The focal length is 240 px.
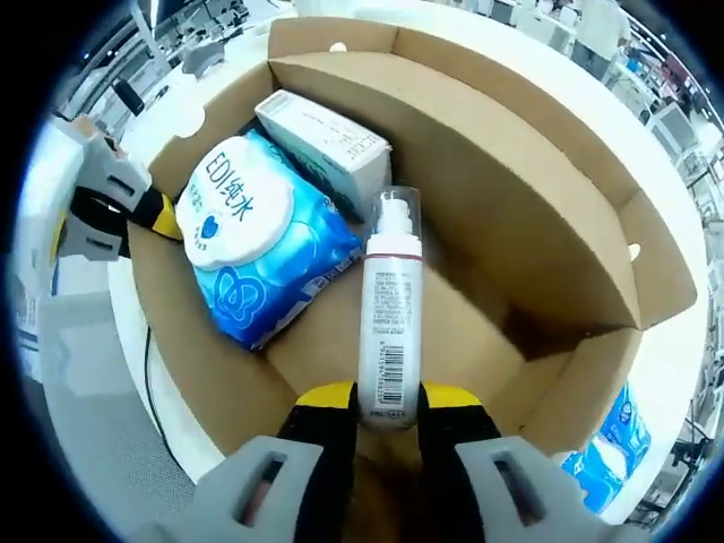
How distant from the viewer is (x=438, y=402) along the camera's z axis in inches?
3.29

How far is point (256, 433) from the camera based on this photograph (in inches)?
3.09

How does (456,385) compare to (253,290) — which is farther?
(456,385)

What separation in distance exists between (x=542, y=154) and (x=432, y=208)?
0.081 m

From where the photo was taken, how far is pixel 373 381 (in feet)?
0.312

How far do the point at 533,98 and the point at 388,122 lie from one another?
0.154m

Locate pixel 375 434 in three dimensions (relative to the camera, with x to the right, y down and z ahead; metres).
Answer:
(-0.004, 0.103, 0.131)

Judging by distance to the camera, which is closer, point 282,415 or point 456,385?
point 282,415

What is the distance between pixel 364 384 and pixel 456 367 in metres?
0.071

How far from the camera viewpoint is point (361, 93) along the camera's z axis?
0.093 m

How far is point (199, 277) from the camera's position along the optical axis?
107mm

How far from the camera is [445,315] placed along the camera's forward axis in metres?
0.148

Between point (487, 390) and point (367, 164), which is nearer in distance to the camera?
point (367, 164)

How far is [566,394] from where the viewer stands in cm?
7.6

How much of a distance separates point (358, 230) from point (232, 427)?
0.139m

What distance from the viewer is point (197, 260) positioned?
0.335 ft

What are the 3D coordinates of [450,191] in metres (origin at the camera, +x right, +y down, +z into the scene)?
(0.034, -0.041, 0.106)
